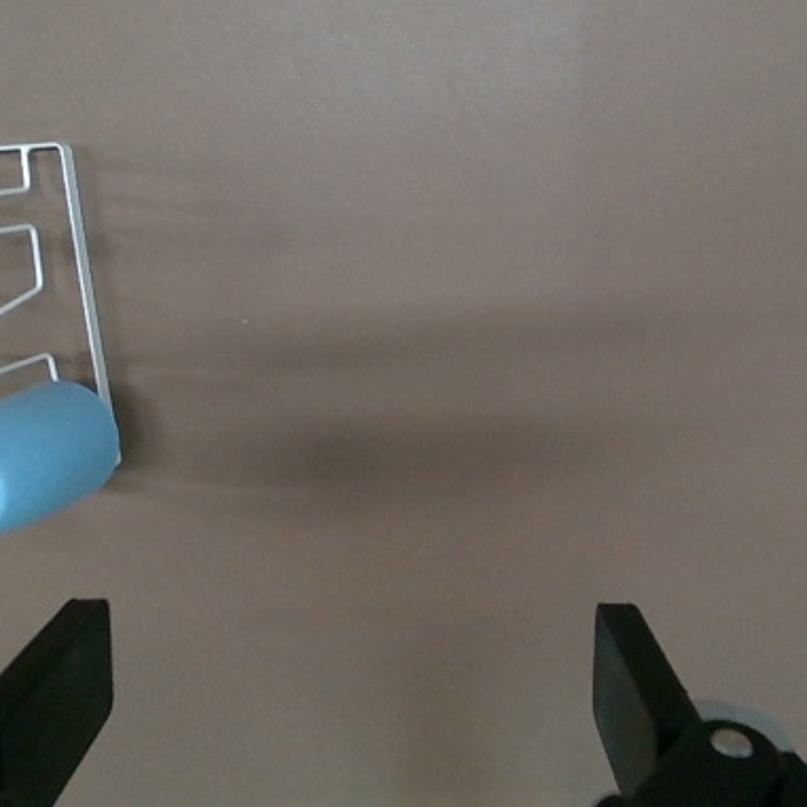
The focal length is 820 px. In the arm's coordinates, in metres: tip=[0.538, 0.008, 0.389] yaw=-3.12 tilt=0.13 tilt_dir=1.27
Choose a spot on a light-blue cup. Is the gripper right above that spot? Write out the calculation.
Light-blue cup: pixel (28, 456)
Going straight down, the gripper lands at: (417, 279)
Error right in the picture ≈ -0.208 m
Error up in the picture ≈ -0.072 m
Picture right, in the arm's axes = (cos(yaw), sin(yaw)) = (cos(-3.12), sin(-3.12)) = (-1.000, -0.022)
Picture up, in the arm's axes = (-sin(yaw), cos(yaw)) = (0.022, -1.000)
Move = error right × picture right + error up × picture up = -0.208 × (-1.000, -0.022) + (-0.072) × (0.022, -1.000) = (0.206, 0.077) m
New position = tip + move = (0.538, 0.008) + (0.206, 0.077) = (0.744, 0.085) m
Length of the move = √(0.206² + 0.077²) = 0.220 m
Lined up (within 0.02 m)? 0.220 ≥ 0.02, so no
